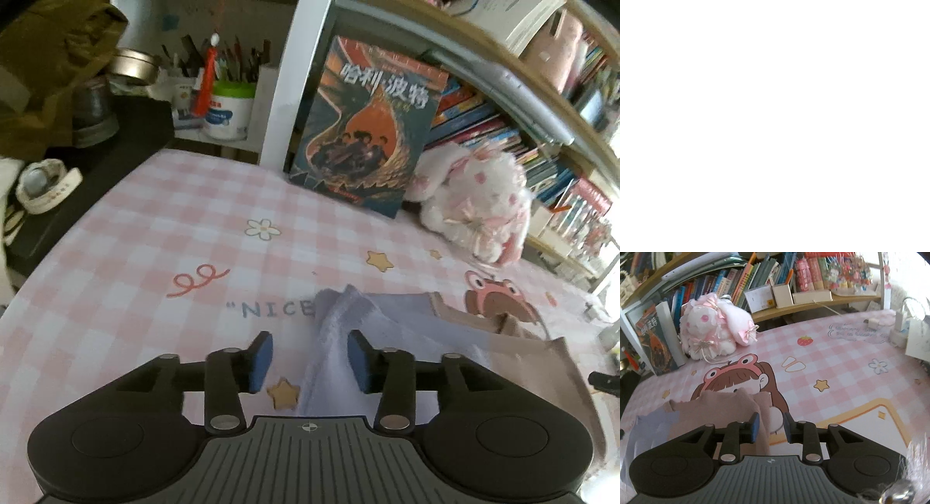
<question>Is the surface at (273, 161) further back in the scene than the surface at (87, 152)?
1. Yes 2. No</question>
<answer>1.</answer>
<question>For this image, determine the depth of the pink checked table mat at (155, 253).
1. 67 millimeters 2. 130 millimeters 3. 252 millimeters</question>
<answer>3.</answer>
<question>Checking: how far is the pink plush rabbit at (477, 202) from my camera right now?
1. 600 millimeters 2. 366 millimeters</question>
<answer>2.</answer>
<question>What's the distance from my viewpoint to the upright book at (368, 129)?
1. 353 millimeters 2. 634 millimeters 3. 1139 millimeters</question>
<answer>1.</answer>
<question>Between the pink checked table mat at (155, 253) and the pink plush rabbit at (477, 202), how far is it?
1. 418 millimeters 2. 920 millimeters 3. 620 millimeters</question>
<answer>1.</answer>
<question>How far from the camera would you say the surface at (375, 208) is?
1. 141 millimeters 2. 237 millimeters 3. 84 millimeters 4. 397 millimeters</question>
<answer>4.</answer>
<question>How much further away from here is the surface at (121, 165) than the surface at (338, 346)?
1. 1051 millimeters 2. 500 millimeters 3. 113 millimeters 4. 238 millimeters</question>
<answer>3.</answer>
